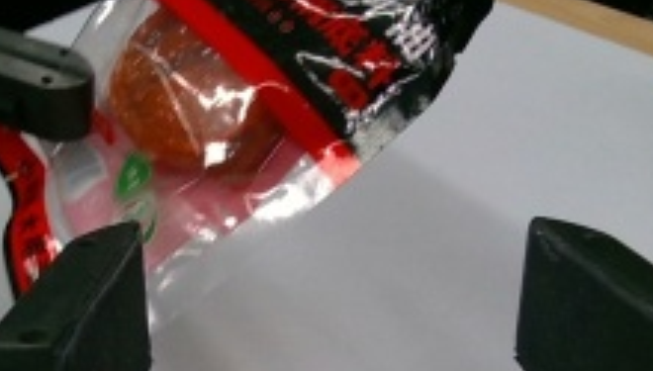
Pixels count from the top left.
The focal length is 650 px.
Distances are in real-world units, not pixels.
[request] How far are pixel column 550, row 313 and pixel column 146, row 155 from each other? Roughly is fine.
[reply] 5 inches.
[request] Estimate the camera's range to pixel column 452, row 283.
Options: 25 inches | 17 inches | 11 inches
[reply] 11 inches
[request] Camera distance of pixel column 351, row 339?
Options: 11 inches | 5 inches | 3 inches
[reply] 11 inches
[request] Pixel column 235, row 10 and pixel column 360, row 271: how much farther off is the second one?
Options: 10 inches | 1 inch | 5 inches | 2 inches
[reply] 5 inches
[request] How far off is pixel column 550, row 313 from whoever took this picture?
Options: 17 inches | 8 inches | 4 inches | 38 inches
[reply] 4 inches
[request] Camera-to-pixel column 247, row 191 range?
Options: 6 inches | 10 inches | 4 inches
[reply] 6 inches
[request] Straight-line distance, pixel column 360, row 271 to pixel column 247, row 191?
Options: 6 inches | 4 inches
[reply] 6 inches
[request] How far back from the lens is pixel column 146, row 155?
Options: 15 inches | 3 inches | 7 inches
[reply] 7 inches
